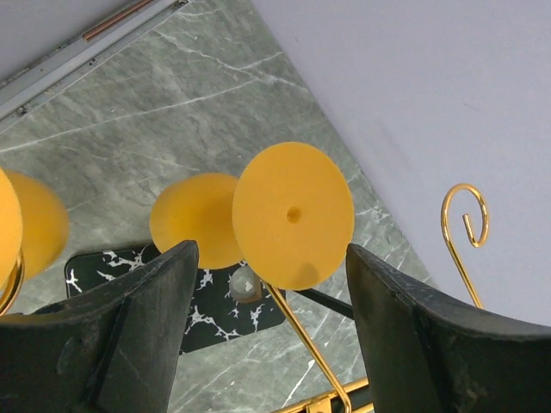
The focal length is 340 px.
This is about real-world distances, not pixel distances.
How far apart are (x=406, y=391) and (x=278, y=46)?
0.482 m

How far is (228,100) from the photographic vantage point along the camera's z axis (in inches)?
17.52

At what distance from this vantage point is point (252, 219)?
0.161 metres

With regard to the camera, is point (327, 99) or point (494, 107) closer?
point (494, 107)

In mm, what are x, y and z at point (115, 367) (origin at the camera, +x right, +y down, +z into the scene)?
(-37, 37, 78)

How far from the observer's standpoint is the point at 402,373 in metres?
0.090

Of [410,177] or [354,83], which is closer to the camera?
[354,83]

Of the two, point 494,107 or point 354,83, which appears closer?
point 494,107

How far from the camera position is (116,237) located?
1.255 feet

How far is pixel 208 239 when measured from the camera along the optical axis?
0.231 m

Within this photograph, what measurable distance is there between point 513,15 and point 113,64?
1.282ft

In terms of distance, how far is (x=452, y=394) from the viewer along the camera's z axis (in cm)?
6.7

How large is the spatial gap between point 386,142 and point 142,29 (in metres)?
0.352

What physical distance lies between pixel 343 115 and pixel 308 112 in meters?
0.052

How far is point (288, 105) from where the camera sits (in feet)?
1.615

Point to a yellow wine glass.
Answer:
(293,215)

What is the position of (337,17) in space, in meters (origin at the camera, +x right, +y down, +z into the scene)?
(0.073, -0.222, 0.388)

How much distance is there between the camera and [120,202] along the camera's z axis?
15.13 inches
